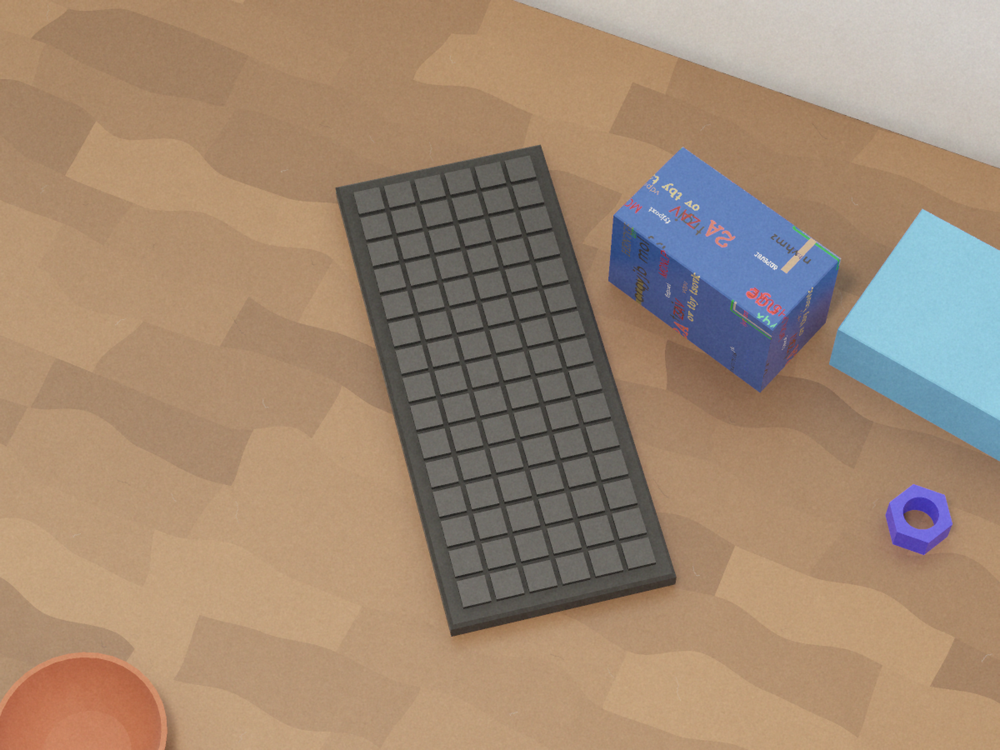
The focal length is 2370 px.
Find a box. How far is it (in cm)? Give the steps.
Location: (722, 268)
Edge pixels: (629, 199), (814, 335)
Size in pixels = √((814 − 629)² + (335 − 199)²) = 230 px
Real size ≈ 13.8 cm
Distance = focal length × real size / size in pixels = 2370 × 13.8 / 230 = 142.2 cm
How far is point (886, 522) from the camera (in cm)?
135.6
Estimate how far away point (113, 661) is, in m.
1.280
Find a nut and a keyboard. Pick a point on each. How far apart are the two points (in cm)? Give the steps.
Nut: pixel (926, 505), depth ≈ 135.1 cm
Keyboard: pixel (502, 392), depth ≈ 137.7 cm
Gap in the image plane ≈ 25.0 cm
Depth gap = 137.7 − 135.1 = 2.6 cm
Distance = √(gap in the image plane² + depth gap²) = √(25.0² + 2.6²) = 25.1 cm
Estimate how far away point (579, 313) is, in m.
1.406
